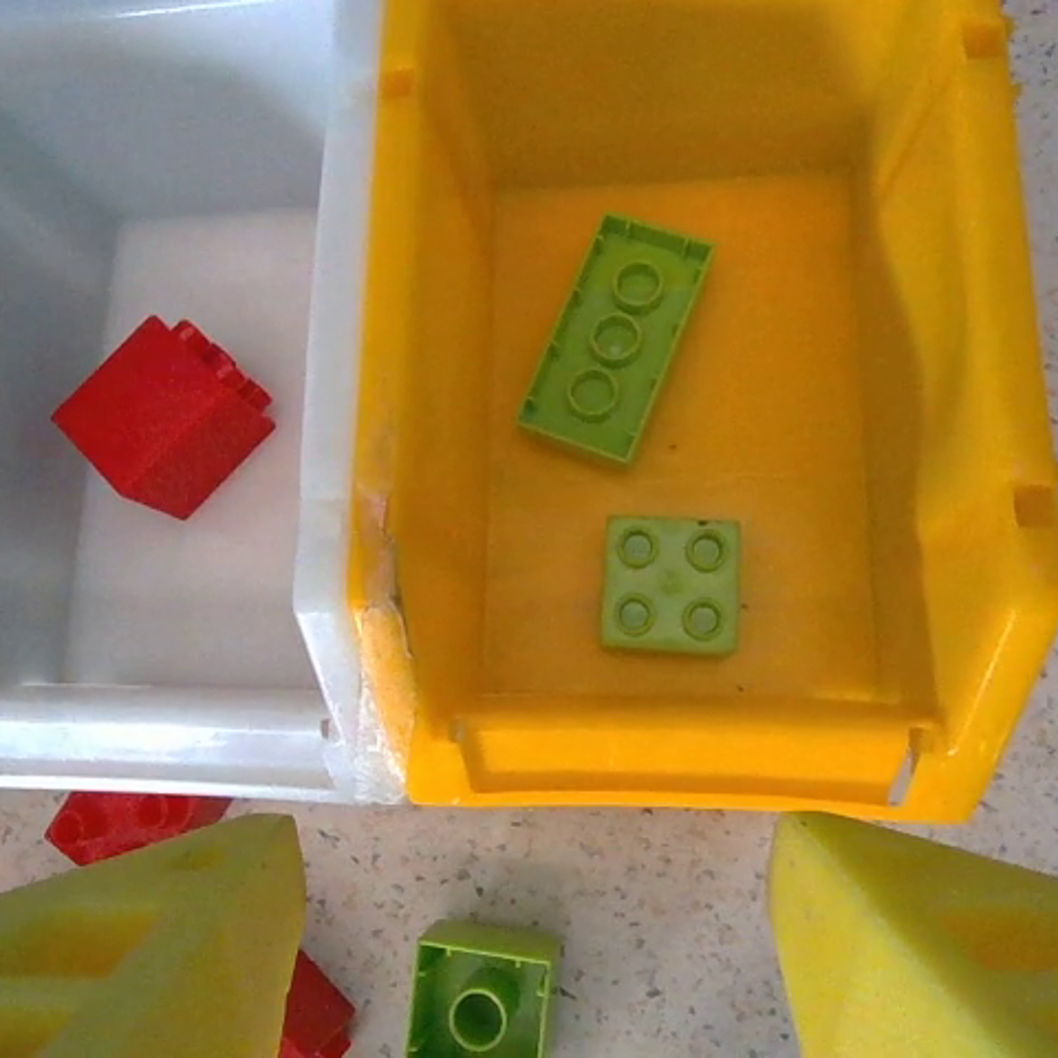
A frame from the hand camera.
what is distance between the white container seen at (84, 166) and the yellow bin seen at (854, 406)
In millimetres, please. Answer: 220
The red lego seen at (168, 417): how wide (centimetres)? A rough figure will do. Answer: 4
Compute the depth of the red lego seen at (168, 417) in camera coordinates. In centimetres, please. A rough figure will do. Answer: 22
